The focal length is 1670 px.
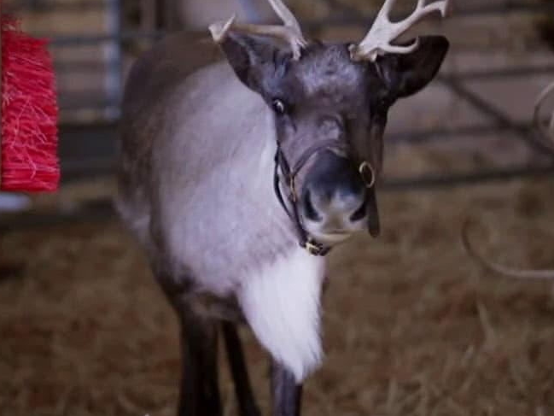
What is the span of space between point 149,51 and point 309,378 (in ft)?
4.63

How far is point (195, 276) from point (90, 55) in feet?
23.1

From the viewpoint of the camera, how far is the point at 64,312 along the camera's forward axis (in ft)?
23.6

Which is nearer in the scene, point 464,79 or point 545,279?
point 545,279

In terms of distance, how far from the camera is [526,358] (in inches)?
248

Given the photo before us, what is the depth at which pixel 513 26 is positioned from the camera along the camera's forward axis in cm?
940

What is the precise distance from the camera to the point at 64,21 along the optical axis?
37.1 feet

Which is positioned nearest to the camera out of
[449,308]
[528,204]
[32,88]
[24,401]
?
[32,88]

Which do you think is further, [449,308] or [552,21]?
[552,21]

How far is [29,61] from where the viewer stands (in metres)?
3.81

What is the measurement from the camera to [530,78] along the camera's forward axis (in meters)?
9.27

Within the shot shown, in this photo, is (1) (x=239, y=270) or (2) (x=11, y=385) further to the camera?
(2) (x=11, y=385)

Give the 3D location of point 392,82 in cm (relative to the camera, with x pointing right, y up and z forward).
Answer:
(28, 31, 415)

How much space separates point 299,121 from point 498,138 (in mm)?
5597

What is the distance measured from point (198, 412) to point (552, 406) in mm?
1613

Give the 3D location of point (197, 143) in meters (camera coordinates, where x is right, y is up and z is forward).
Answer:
(-0.23, 0.18, 4.75)

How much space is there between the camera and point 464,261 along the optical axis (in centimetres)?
792

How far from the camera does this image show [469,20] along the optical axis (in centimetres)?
953

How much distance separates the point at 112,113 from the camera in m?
10.3

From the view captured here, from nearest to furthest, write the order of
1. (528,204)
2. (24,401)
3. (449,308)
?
1. (24,401)
2. (449,308)
3. (528,204)

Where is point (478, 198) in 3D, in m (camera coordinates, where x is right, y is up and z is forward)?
(1.09, 0.05, 9.08)

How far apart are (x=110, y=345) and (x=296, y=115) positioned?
2.86 metres

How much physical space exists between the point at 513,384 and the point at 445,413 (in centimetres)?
40
